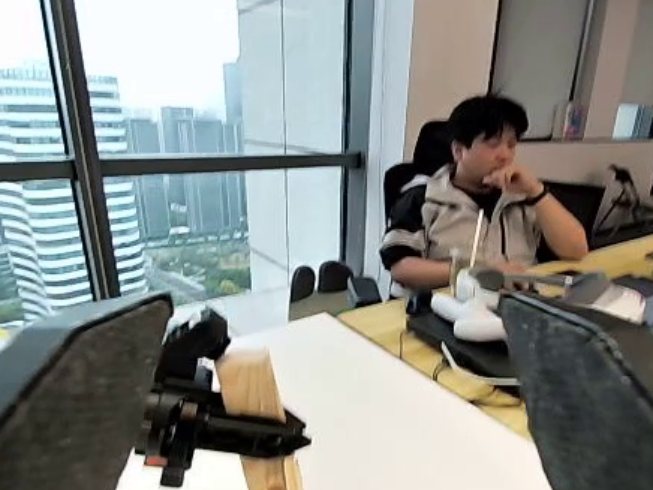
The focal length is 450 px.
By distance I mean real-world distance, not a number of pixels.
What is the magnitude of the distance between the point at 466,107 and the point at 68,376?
1361mm

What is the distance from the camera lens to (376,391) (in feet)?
2.107

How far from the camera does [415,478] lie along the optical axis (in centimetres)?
48.7

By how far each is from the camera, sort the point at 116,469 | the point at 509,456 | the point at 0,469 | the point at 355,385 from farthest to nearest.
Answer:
the point at 355,385
the point at 509,456
the point at 116,469
the point at 0,469

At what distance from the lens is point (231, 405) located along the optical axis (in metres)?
0.279

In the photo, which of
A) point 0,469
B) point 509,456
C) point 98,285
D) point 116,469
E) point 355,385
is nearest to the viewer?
point 0,469

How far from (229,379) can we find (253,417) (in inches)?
1.13

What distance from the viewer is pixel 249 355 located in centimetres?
28.4

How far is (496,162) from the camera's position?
1.286 meters

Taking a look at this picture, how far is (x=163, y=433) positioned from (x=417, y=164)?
131.4cm

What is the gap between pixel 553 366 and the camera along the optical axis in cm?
7.8

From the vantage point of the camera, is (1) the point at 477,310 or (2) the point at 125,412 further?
(1) the point at 477,310

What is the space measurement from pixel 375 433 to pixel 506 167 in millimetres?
978

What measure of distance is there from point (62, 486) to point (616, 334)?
0.278 ft

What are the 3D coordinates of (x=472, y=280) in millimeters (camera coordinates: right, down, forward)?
(268, 67, 826)

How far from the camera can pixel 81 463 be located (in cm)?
6.9

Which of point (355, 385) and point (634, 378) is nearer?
point (634, 378)

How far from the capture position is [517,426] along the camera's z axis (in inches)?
22.99

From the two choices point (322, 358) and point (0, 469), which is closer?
point (0, 469)

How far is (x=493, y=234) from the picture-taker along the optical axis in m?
1.304

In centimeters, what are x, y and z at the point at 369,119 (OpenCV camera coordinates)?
(17.4, -50.6, 187.6)

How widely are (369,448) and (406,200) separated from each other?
0.915 meters

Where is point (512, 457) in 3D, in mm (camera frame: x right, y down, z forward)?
(221, 252, 519)
